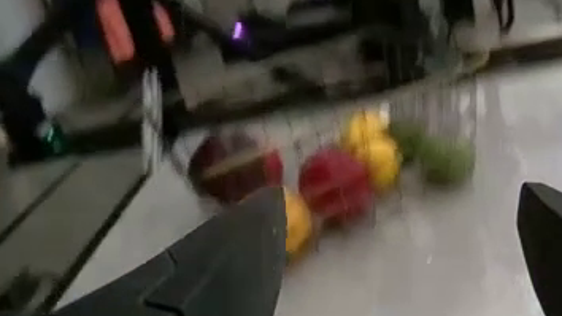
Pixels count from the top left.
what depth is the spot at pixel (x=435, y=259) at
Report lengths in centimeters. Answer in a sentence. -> In camera coordinates, the spot at pixel (x=435, y=259) has a depth of 40.3 centimetres.
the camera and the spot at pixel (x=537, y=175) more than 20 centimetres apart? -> yes
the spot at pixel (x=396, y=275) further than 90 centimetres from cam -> no
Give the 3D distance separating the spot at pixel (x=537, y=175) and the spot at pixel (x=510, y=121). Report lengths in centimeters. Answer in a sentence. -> The distance separating the spot at pixel (x=537, y=175) and the spot at pixel (x=510, y=121) is roughly 13.0 centimetres.
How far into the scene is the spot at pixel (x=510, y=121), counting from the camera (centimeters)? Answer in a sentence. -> The distance between the lens and the spot at pixel (x=510, y=121) is 58.1 centimetres.
